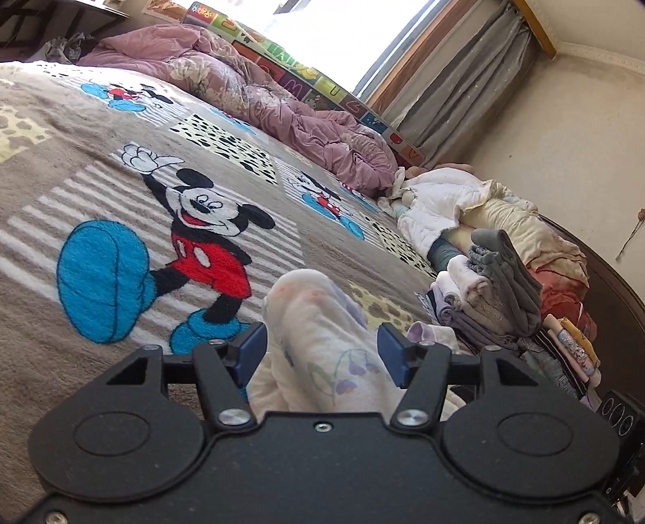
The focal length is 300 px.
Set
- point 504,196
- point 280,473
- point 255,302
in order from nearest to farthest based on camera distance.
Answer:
1. point 280,473
2. point 255,302
3. point 504,196

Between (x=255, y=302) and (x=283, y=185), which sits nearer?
(x=255, y=302)

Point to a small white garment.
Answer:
(319, 323)

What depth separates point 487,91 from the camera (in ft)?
5.289

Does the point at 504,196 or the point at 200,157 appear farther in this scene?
the point at 504,196

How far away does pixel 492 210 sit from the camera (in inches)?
36.97

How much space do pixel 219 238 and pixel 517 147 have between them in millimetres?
2034

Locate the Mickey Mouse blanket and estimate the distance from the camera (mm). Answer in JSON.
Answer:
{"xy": [121, 202], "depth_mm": 249}

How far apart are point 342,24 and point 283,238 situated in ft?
5.565

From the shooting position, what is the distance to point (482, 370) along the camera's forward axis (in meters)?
0.077

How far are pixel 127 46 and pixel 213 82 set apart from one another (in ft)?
1.723

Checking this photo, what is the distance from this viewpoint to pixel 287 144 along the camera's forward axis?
4.181 ft

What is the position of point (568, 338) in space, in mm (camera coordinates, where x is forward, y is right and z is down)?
(501, 559, 182)

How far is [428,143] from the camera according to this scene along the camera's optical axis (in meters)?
1.804

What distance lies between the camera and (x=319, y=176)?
3.651 feet

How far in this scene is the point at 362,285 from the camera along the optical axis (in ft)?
1.560

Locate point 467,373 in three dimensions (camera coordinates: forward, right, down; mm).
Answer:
(88, 48, 38)

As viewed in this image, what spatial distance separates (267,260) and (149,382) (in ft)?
0.935

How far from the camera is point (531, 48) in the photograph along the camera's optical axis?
58.42 inches
